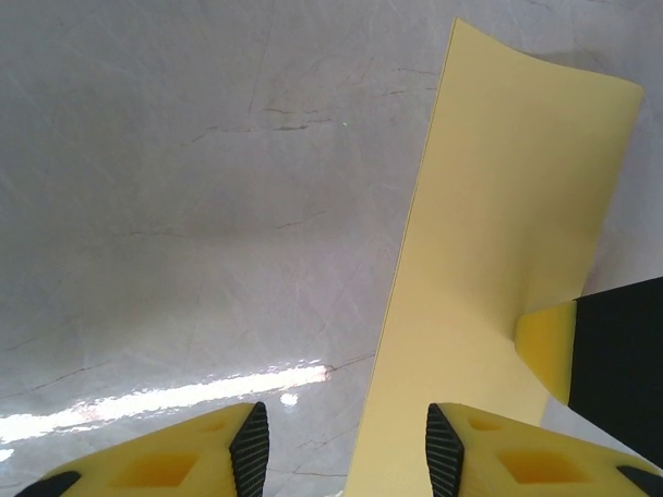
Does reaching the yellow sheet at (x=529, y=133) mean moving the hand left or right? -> Right.
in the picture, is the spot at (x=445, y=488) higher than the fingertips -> No.
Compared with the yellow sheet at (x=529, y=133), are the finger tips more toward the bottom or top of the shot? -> Bottom.
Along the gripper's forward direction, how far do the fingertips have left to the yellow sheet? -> 0.107 m.
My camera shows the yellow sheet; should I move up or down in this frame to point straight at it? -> Up.
